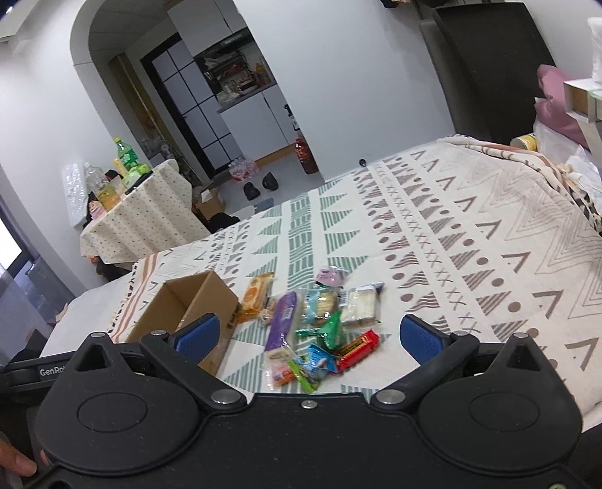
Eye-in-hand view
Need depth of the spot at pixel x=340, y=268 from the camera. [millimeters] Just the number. 475
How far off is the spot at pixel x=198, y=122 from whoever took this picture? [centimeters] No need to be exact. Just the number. 305
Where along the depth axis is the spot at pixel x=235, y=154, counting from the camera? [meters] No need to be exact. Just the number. 3.32
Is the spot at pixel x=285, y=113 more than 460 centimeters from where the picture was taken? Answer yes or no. No.
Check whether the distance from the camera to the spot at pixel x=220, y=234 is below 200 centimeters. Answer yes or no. Yes.
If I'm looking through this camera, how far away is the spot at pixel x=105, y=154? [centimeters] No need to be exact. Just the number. 152
